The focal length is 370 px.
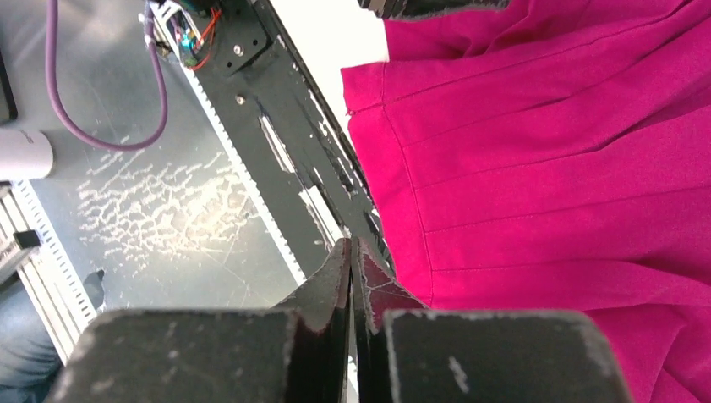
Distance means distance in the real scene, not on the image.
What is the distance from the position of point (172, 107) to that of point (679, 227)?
1.705ft

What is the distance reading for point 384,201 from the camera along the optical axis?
0.342 m

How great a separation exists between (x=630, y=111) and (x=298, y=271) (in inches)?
13.48

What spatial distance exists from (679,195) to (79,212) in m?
0.693

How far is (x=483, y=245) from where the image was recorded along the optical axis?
1.027 feet

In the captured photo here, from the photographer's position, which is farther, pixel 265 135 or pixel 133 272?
pixel 133 272

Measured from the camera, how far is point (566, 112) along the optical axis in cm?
28.5

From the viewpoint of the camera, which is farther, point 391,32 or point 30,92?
point 30,92

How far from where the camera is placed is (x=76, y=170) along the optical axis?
0.518 m

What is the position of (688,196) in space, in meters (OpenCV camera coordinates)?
(0.246, -0.003, 0.268)

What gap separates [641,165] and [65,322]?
768mm

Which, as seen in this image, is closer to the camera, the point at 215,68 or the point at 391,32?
the point at 391,32

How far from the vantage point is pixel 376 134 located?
0.341m

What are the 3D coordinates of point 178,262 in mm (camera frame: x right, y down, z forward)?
(-231, 79, 476)

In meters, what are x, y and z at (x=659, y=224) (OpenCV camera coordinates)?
(0.232, 0.018, 0.276)

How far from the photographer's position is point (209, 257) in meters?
0.458

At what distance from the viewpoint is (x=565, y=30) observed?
287 mm

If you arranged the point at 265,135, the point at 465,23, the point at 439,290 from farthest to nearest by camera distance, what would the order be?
1. the point at 265,135
2. the point at 439,290
3. the point at 465,23

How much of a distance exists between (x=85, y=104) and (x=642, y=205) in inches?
25.33

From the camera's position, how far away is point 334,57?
37.8cm

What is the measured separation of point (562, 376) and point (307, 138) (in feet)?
1.258

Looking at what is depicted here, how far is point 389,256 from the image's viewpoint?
0.385 m

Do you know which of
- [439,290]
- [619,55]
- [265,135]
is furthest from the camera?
[265,135]
